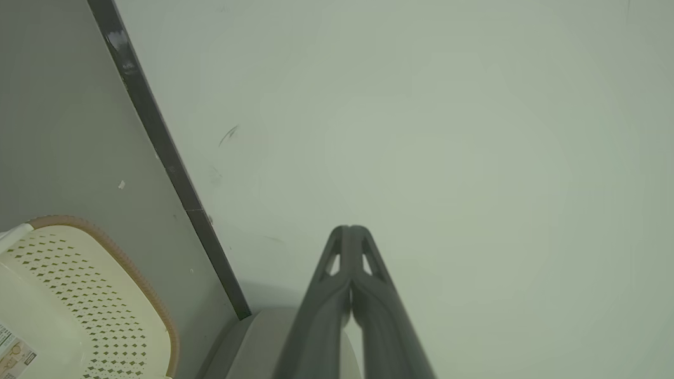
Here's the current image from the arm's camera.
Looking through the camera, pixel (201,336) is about 28.8 inches away.
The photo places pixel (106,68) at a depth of 21.7 inches.
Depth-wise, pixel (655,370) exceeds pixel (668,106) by 10.5 inches.
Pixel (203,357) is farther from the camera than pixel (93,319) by 10.8 inches.
